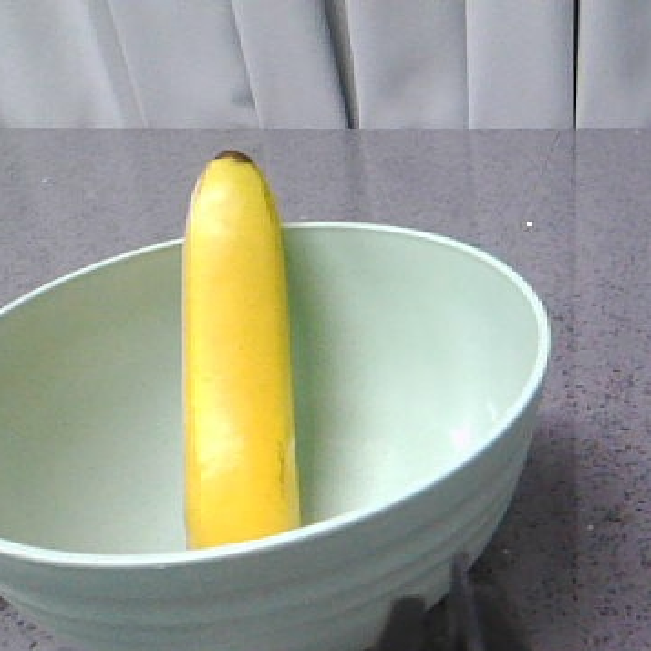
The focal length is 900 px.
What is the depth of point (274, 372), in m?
0.322
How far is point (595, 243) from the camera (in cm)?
56.3
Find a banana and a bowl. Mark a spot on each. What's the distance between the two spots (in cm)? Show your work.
Banana: at (237, 356), depth ≈ 31.8 cm
Bowl: at (39, 454), depth ≈ 31.9 cm
Offset in the image plane ≈ 7.8 cm
Depth offset = 31.9 - 31.8 = 0.1 cm
Straight-line distance = √(offset in the image plane² + depth offset²) = √(7.8² + 0.1²) = 7.8 cm
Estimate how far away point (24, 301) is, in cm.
32.7
